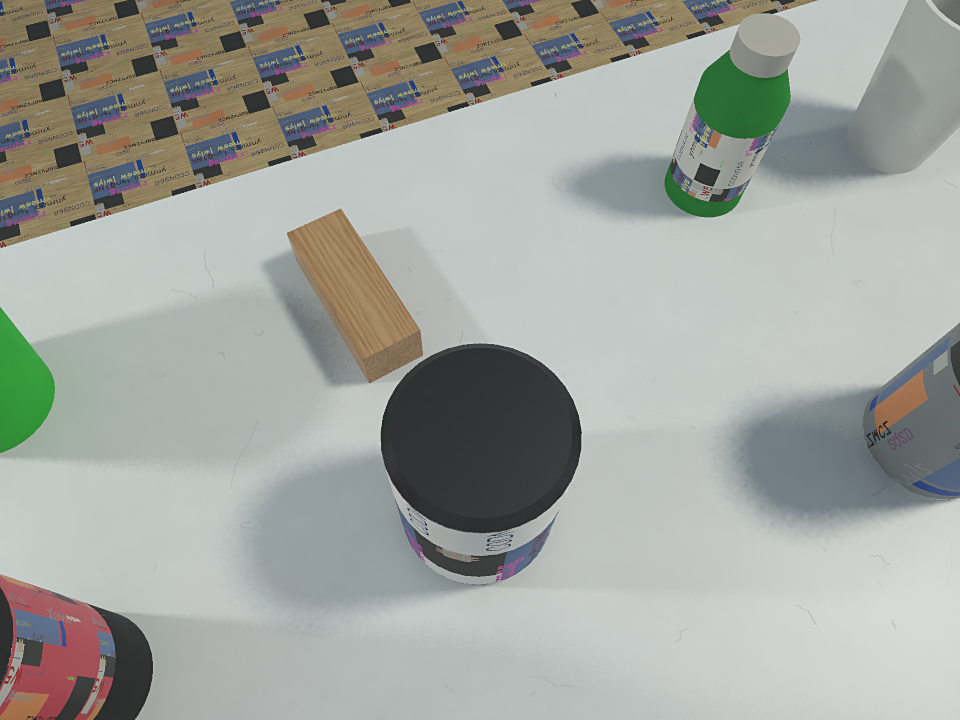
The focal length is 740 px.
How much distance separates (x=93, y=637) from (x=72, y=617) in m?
0.014

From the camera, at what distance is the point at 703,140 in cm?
40.2

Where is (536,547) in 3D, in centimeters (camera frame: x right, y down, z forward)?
(2.4, 8.1, 32.1)

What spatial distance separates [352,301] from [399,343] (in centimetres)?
3.4

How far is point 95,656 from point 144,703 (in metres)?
0.059

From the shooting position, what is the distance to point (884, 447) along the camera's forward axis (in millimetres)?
367

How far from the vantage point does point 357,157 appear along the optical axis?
46.6 centimetres

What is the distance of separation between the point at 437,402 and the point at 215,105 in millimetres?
1623

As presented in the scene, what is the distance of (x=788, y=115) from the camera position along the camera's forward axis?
48.8cm

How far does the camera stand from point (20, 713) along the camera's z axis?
23.9cm

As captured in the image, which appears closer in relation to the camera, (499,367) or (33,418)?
(499,367)

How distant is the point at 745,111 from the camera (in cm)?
37.7

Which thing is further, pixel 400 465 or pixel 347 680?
pixel 347 680

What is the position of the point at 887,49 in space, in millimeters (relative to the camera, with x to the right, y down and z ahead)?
(233, -177, 423)

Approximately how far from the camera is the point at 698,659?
0.338 meters

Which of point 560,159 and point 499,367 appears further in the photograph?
point 560,159

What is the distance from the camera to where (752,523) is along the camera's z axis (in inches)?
14.42

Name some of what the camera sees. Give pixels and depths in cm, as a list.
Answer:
- can (480, 459): 26.3 cm
- bottle (733, 117): 38.0 cm
